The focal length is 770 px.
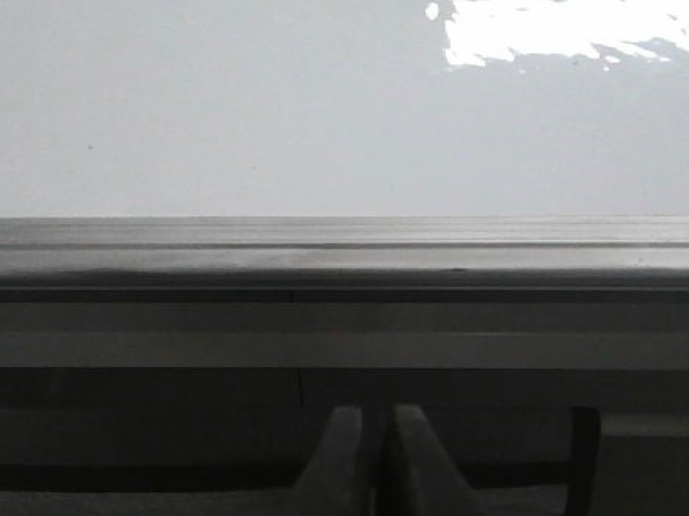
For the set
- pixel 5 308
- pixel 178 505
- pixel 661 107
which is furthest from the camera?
pixel 178 505

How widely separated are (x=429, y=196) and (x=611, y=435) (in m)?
0.170

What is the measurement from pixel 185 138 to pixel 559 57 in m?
0.124

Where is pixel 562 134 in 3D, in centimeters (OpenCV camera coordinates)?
(6.9, -3.9, 24.2)

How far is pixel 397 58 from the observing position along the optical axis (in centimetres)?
25.1

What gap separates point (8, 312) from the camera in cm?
26.2

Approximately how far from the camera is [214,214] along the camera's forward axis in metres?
0.248

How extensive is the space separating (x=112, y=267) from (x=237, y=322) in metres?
0.044

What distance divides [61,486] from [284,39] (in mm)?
248

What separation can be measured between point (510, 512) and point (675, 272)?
191 millimetres

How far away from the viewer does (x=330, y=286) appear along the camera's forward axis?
0.241 m

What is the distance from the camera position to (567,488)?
0.365 m

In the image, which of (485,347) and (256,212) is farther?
(485,347)

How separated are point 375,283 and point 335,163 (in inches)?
1.61

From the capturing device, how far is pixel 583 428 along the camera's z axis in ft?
1.112

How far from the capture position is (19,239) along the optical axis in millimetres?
249

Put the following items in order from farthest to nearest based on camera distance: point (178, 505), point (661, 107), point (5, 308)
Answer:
point (178, 505) > point (5, 308) > point (661, 107)

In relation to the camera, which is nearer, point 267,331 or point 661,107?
point 661,107

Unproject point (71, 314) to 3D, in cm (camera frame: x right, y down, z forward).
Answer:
(-9.0, 1.9, 26.1)

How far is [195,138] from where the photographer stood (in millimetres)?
253

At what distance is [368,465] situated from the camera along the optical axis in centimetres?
9.6

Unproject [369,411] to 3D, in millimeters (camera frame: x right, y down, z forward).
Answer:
(11, 65, 330)
